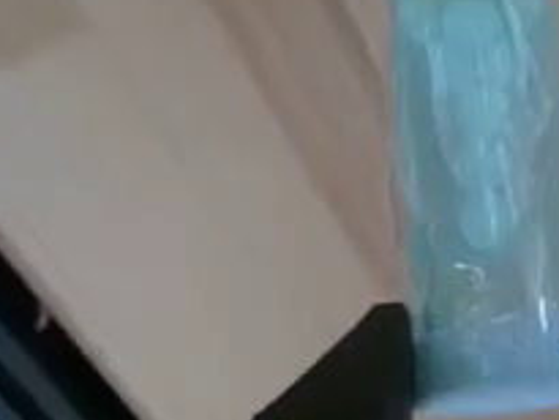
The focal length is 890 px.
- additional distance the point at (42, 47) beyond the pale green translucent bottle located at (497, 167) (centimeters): 8.6
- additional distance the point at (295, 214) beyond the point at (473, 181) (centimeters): 9.8
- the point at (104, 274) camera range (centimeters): 21.6
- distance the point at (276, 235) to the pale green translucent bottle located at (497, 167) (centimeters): 10.5
